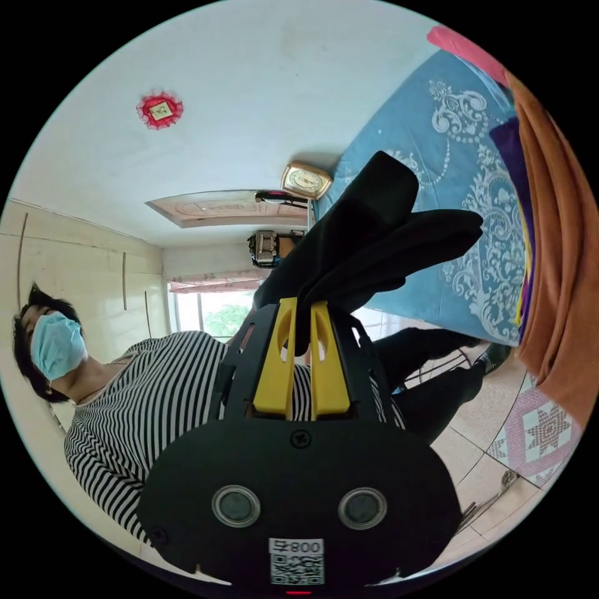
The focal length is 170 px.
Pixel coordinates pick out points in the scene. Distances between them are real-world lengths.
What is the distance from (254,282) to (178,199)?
2.50 metres

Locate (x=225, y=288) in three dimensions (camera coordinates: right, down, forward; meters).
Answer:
(-1.750, -0.354, 3.762)

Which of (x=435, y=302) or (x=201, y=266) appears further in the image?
(x=201, y=266)

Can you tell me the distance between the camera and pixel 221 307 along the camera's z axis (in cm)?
410.3

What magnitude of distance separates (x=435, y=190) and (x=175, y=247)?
15.423 ft

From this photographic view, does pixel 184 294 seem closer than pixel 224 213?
No

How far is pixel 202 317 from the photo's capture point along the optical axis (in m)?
4.08

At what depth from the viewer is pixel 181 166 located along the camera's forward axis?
0.94m

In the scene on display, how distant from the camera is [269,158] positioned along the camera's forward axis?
1054 mm

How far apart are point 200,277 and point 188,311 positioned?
1072 mm

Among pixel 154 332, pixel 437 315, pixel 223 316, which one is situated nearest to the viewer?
pixel 437 315

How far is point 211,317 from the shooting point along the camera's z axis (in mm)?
4122

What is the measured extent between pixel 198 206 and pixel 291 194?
124.9 cm

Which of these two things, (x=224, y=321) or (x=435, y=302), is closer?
(x=435, y=302)

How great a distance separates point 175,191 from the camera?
4.236 ft

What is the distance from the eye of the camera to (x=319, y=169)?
3.839ft

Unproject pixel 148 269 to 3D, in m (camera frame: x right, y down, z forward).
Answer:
(-3.330, -0.741, 2.878)

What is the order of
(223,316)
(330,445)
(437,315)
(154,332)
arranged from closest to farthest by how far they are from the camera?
(330,445)
(437,315)
(154,332)
(223,316)

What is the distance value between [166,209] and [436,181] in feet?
9.15

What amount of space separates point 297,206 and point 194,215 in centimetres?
164.5

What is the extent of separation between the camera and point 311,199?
5.242ft

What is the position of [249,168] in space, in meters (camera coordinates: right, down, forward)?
(-0.440, -1.139, 1.175)

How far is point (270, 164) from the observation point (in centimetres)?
114.0
